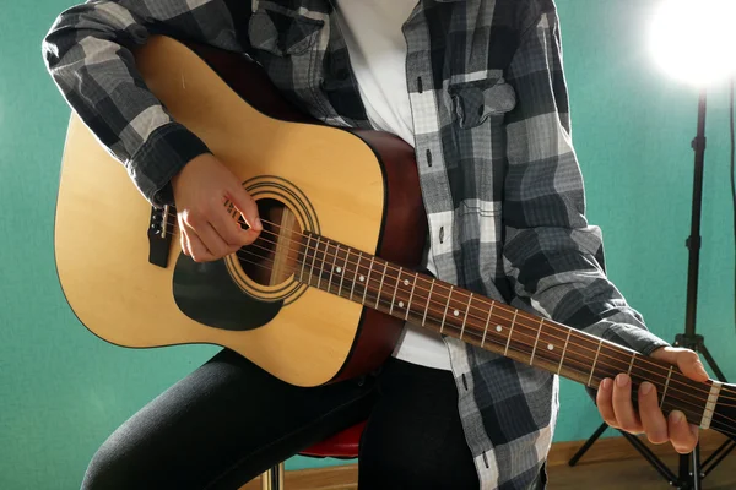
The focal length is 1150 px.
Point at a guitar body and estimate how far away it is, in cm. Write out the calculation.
Location: (236, 284)
Endpoints: (59, 203), (420, 251)
Size in pixels = √((420 − 59)² + (251 − 203)²) = 364 px
Actual size ≈ 46.8 cm
Depth = focal length × actual size / size in pixels = 1150 × 46.8 / 364 = 147.9 cm
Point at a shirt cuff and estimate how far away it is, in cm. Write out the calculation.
Location: (163, 161)
Endpoints: (141, 192), (185, 128)
Size in pixels = √((185 − 141)² + (192 − 128)²) = 78 px
Actual size ≈ 9.8 cm
Depth = focal length × actual size / size in pixels = 1150 × 9.8 / 78 = 144.5 cm
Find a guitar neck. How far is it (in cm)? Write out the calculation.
Location: (491, 324)
Endpoints: (303, 257), (712, 408)
Size in pixels = √((712 − 303)² + (408 − 257)²) = 436 px
Actual size ≈ 49.9 cm
Depth = focal length × actual size / size in pixels = 1150 × 49.9 / 436 = 131.6 cm
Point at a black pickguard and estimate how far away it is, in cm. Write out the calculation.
Location: (217, 297)
Endpoints: (174, 275), (269, 321)
Size in pixels = √((269 − 174)² + (321 − 275)²) = 106 px
Actual size ≈ 13.6 cm
Depth = focal length × actual size / size in pixels = 1150 × 13.6 / 106 = 147.5 cm
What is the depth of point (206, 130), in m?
1.51
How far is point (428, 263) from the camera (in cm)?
147.6
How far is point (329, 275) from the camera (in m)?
1.40
